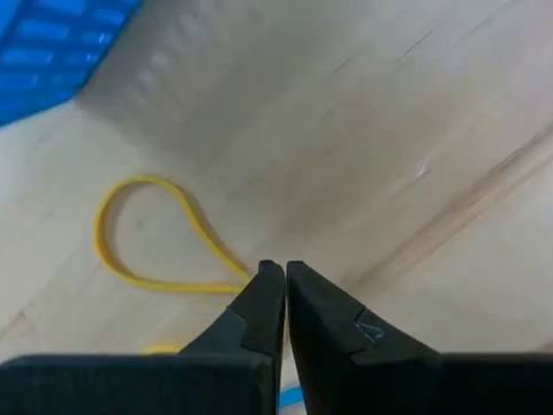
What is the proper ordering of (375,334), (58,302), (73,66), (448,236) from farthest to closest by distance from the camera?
(58,302) > (448,236) > (73,66) > (375,334)

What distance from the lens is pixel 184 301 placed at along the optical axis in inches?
5.31

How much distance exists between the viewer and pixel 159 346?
5.55 inches

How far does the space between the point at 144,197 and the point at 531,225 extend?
0.123 meters

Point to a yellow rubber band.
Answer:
[151,235]

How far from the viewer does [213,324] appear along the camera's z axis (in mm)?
68

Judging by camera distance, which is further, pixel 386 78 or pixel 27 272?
pixel 27 272

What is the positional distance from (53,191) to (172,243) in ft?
0.155

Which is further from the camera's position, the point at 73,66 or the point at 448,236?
the point at 448,236

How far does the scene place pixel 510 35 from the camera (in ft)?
0.344

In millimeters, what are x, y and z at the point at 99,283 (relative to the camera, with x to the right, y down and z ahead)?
(-67, 29, 136)

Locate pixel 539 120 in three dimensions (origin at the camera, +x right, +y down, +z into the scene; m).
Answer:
(0.074, -0.024, 0.110)

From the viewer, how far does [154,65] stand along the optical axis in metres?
0.114

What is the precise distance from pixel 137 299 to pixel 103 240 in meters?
0.025

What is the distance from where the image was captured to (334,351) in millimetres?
63

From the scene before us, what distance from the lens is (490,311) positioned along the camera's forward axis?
0.411 feet

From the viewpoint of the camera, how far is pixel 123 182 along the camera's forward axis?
12.5 centimetres

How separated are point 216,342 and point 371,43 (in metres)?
0.092
